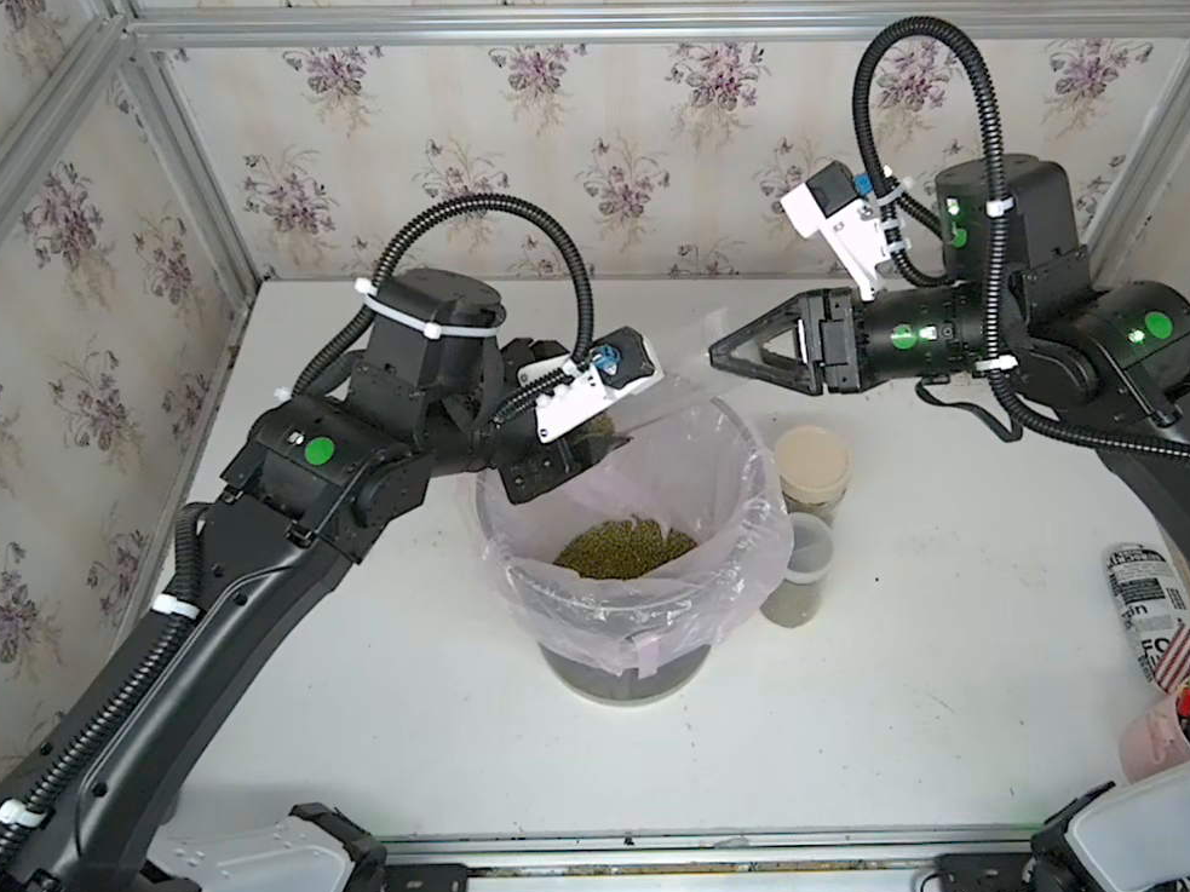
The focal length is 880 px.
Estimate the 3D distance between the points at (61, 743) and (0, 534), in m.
0.518
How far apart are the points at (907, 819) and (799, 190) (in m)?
0.587
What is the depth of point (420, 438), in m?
0.495
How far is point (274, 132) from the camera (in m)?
1.097
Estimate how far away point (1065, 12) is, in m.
0.968
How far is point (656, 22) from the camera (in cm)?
96.1
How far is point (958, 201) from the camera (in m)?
0.494
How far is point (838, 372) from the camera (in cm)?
53.8
